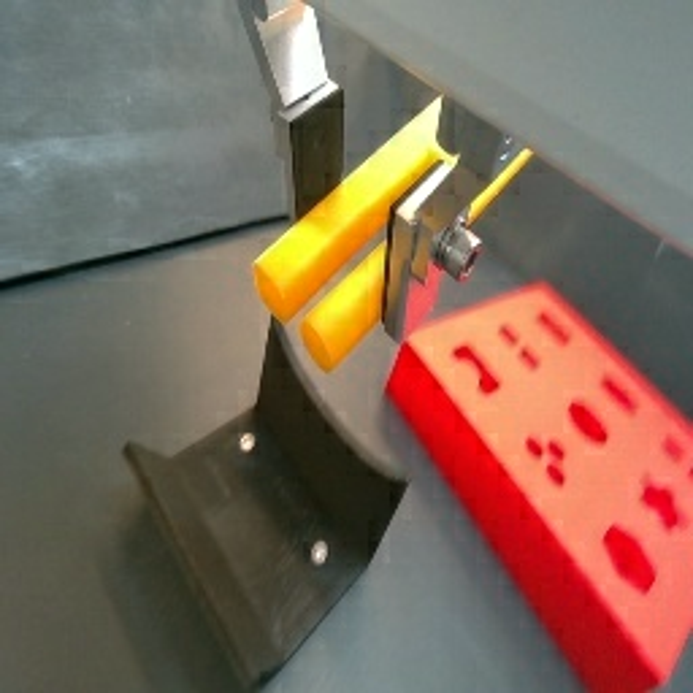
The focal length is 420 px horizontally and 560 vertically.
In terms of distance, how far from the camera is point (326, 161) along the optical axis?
14.0cm

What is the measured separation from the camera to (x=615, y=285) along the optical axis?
51.4cm

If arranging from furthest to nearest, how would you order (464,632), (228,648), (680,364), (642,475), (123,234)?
(680,364) > (123,234) > (642,475) > (464,632) > (228,648)

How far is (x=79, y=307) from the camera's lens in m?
0.33

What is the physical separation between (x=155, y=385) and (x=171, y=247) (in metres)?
0.14

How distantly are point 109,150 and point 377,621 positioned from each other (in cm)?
36.3

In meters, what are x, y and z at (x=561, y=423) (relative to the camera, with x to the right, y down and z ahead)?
(0.182, 0.047, 0.343)

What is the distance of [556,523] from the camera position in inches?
10.91

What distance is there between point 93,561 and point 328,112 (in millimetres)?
220

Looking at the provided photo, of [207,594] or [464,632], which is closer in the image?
[207,594]

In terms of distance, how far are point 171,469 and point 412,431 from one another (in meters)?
0.19

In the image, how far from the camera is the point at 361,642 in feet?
0.82

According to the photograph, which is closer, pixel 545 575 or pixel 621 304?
pixel 545 575

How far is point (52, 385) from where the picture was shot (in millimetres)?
286

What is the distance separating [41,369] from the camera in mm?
291

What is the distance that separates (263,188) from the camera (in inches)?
18.84

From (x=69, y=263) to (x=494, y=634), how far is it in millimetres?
385

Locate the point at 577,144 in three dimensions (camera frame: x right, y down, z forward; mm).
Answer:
(35, -22, 61)

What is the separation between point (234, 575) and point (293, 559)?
3.7cm

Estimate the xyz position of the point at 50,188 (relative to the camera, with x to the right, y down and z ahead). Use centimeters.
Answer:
(-23.5, -9.7, 34.1)

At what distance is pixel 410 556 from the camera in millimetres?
291

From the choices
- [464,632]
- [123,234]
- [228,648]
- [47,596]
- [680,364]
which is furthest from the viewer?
[680,364]

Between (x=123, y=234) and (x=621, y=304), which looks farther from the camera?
(x=621, y=304)
